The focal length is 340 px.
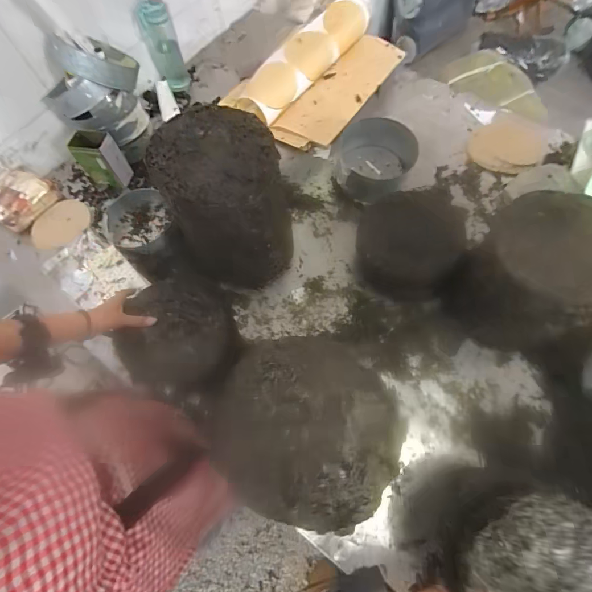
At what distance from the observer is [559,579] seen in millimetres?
406

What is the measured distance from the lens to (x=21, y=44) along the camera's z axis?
716 mm

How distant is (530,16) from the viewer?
1.949 m

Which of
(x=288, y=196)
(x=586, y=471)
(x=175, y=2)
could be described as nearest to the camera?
(x=586, y=471)

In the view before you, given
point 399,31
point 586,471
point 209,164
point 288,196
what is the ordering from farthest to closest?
point 399,31 → point 288,196 → point 586,471 → point 209,164

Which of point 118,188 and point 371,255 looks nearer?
point 371,255

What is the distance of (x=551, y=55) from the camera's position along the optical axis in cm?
163.1

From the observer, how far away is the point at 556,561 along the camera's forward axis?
0.410 meters

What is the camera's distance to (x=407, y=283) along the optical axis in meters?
0.737

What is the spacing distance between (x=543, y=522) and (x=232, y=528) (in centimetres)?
99.4

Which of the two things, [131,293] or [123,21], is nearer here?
[131,293]

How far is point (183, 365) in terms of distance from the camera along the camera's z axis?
62.2cm

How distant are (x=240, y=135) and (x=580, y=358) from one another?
725mm

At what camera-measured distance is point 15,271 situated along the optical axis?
2.562 feet

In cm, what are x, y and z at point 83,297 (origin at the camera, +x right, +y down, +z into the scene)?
(-46.6, 0.4, 74.3)

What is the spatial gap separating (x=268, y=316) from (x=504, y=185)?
26.01 inches

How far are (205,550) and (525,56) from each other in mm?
2506

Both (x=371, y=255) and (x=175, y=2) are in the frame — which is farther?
(x=175, y=2)

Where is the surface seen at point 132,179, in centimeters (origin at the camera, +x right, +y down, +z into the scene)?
(-42.5, -30.4, 87.8)

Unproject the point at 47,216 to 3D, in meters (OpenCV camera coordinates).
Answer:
(-0.630, -0.201, 0.856)

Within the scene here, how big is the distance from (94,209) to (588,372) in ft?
3.709

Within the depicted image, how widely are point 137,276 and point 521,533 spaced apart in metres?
0.769

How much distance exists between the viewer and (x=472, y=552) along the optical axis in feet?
1.344
